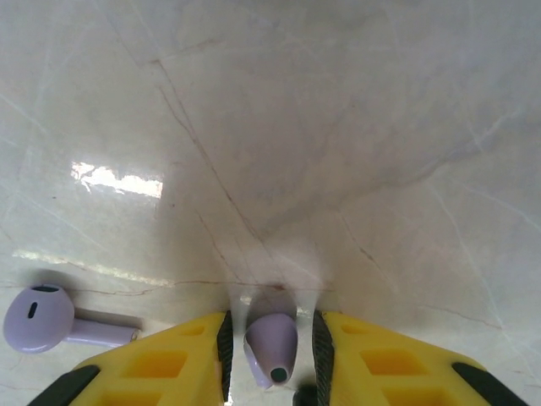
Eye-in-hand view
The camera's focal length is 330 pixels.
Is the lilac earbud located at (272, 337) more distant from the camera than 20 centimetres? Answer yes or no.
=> No
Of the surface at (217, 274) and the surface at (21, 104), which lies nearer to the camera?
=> The surface at (21, 104)
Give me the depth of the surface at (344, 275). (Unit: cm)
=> 8.2 centimetres
